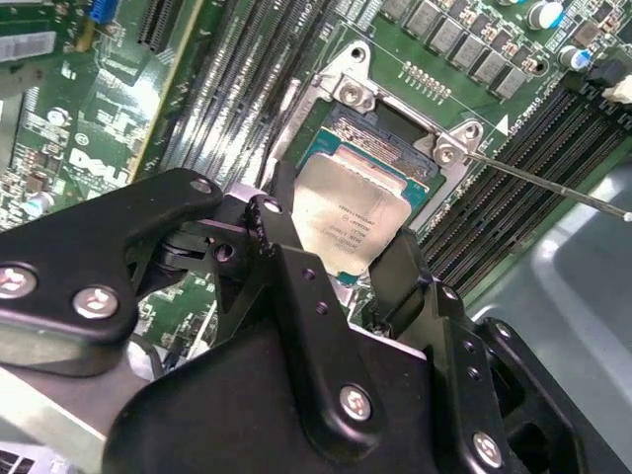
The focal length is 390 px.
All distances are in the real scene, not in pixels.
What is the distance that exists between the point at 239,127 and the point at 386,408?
0.125 m

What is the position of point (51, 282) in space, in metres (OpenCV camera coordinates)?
(-0.041, 0.008, 0.060)

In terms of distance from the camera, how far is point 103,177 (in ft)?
0.578

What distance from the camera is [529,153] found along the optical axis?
0.536ft

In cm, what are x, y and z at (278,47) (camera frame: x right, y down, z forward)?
(-1.3, -7.0, 14.6)

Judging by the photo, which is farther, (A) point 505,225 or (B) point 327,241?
(A) point 505,225

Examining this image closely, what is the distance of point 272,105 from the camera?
15.7 cm

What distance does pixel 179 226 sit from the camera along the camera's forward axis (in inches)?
3.84

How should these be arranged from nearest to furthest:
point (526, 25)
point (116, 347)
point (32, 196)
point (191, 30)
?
point (116, 347) < point (191, 30) < point (526, 25) < point (32, 196)

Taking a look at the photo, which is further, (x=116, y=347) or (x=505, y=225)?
(x=505, y=225)

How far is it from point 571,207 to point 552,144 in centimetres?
3.6

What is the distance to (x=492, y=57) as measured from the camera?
0.141m

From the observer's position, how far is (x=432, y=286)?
0.123m

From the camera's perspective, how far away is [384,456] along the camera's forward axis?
64 millimetres

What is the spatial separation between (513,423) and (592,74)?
0.402 feet

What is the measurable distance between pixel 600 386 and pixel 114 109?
21.2 cm

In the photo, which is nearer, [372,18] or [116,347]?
[116,347]

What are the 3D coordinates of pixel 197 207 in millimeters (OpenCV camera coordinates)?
(-29, -7, 99)

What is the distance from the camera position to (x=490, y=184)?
0.171m

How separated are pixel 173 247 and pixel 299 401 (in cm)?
5.5

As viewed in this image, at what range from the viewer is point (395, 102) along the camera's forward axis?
0.489 feet

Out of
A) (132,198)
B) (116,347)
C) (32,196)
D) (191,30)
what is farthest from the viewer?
(32,196)

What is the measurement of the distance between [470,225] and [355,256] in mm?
63
